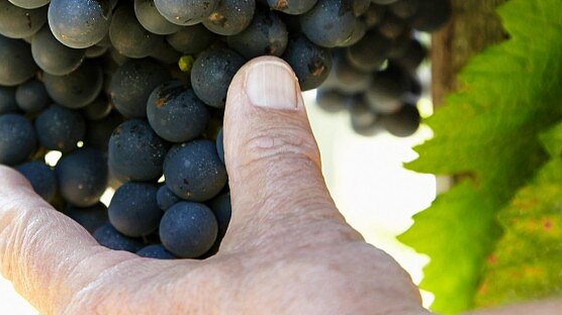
gripper opening for the single grape located at (136, 151):
1.4cm
the single grape located at (136, 151) z distance from camera:
34.2cm
